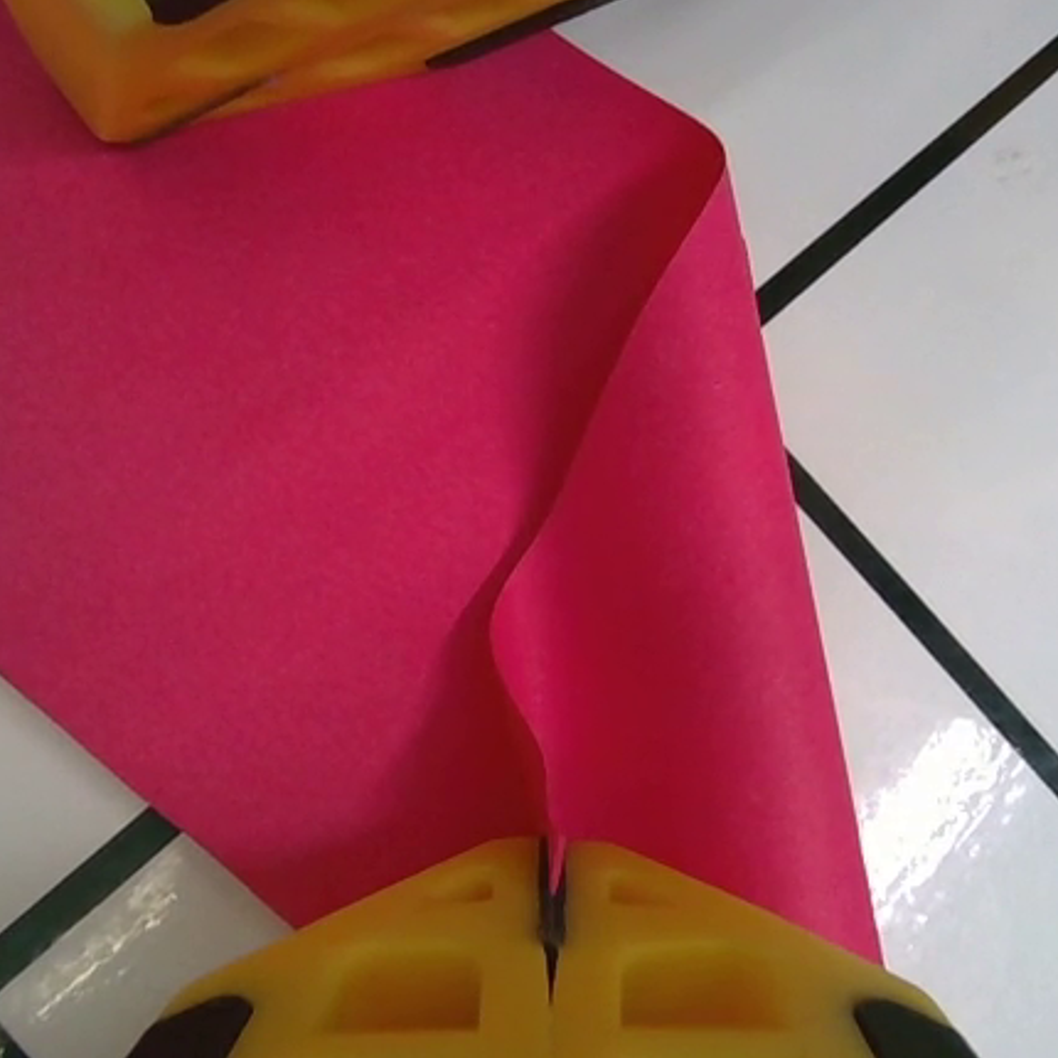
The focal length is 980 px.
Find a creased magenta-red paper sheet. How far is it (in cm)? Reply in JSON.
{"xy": [323, 439], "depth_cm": 10.4}
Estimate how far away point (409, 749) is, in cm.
9.9
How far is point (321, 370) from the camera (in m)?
0.10
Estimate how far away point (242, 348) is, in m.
0.10
